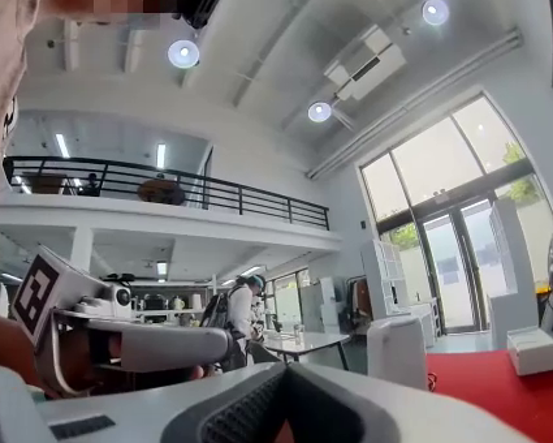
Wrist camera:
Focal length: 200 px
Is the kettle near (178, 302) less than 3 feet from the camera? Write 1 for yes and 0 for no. 0
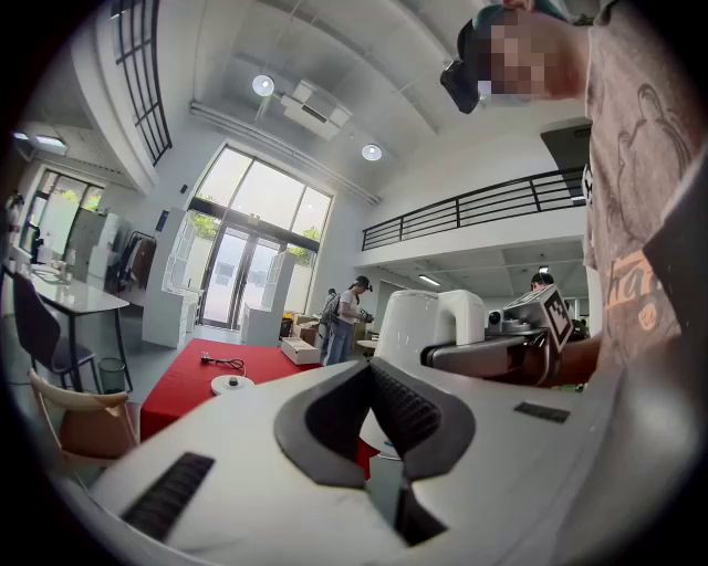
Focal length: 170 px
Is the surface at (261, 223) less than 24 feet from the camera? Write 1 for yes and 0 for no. 1
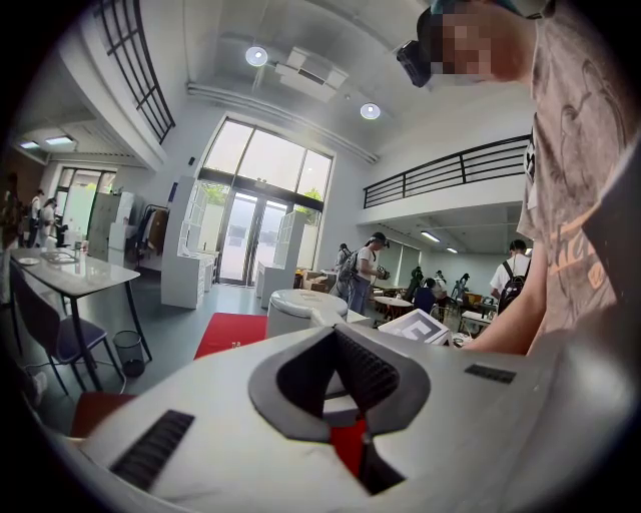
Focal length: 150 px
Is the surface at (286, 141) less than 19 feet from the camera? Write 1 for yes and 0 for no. 1
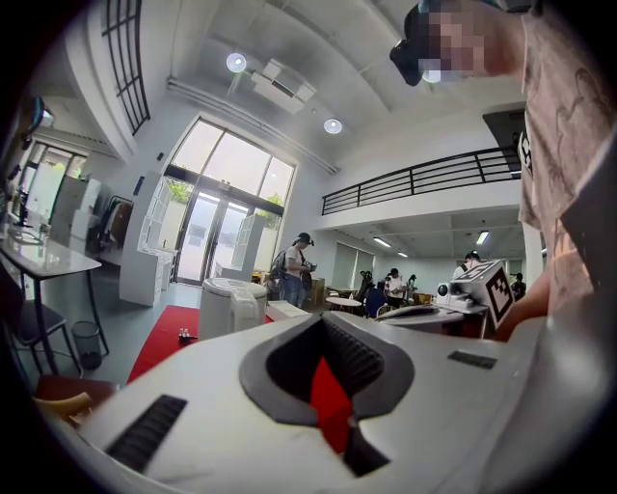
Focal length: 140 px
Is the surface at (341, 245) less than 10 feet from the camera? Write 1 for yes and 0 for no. 0
